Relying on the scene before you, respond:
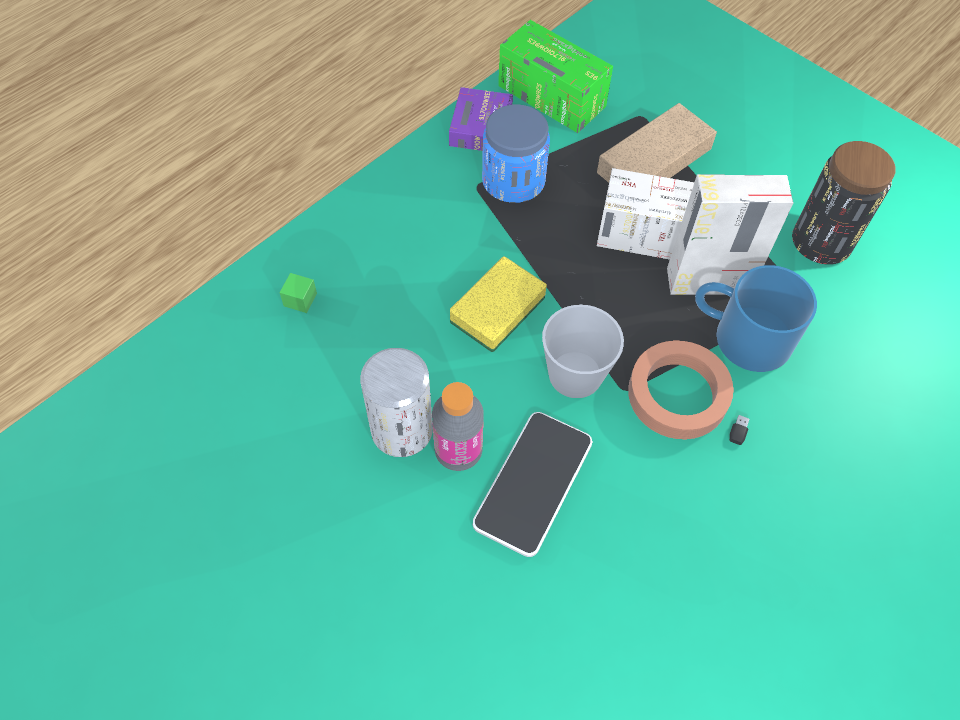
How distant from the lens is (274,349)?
40.82 inches

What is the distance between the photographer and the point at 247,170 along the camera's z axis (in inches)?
88.37

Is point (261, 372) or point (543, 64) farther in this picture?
point (543, 64)

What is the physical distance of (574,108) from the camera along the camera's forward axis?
1.18m

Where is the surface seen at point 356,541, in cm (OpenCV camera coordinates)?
(-12.4, 18.3, 92.5)

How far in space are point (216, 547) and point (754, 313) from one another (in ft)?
2.12

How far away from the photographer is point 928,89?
2.41m

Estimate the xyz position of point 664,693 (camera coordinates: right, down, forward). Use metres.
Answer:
(0.172, 0.310, 0.855)

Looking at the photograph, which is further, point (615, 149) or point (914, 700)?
point (615, 149)

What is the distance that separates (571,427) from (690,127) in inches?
17.57

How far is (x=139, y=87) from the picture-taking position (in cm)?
238.2

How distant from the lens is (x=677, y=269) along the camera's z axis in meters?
1.04

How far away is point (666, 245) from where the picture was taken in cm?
108.4

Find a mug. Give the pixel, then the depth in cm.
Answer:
(767, 307), 106.0 cm

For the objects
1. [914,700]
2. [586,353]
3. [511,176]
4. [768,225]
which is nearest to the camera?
[914,700]

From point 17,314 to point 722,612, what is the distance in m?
1.73

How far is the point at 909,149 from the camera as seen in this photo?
120.1 centimetres

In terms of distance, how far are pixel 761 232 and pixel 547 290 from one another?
24.9 cm
